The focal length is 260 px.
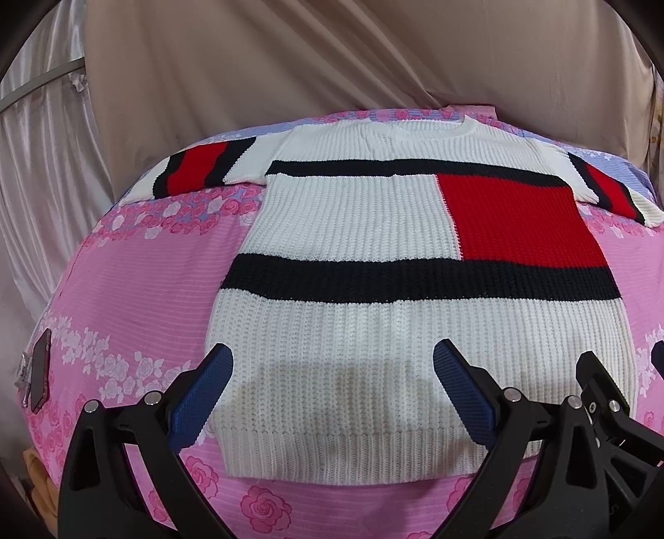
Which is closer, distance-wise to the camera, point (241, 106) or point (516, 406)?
point (516, 406)

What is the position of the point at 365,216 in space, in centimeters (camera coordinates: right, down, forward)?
(3.6, -5.7, 26.1)

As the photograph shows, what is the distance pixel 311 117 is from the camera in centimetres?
52.9

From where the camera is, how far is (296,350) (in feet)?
0.584

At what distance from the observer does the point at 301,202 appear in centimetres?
28.3

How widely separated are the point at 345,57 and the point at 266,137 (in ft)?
0.787

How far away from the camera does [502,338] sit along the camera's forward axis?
159 millimetres

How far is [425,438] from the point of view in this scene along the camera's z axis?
0.128m

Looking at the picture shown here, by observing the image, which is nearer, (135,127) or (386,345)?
(386,345)

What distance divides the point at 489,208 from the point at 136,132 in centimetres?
73.1

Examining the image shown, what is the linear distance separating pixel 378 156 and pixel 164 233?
1.094 ft

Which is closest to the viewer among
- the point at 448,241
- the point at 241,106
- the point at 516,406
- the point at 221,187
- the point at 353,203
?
the point at 516,406

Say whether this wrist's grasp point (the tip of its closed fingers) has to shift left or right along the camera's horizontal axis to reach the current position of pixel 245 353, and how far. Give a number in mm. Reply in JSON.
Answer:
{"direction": "left", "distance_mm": 64}

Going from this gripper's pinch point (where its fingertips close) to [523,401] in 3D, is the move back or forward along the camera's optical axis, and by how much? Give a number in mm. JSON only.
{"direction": "back", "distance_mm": 73}

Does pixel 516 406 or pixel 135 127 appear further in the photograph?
pixel 135 127

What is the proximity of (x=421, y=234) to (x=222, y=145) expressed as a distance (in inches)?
15.36

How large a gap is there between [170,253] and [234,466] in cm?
26.6

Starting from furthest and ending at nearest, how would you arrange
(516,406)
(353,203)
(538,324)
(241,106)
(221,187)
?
(241,106) → (221,187) → (353,203) → (538,324) → (516,406)

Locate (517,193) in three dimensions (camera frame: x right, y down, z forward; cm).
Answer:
(24.6, -10.3, 25.9)

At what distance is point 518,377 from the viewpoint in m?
0.137

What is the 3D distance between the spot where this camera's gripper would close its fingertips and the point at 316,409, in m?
0.060

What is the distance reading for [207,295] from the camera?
9.13 inches

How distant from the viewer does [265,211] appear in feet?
0.924

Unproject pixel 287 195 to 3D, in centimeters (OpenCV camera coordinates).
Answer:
(-5.1, -9.1, 29.4)

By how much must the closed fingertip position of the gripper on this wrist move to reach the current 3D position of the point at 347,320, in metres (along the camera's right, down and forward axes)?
(0.012, 0.002, 0.059)

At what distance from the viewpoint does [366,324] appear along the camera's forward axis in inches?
7.27

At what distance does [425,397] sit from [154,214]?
0.461m
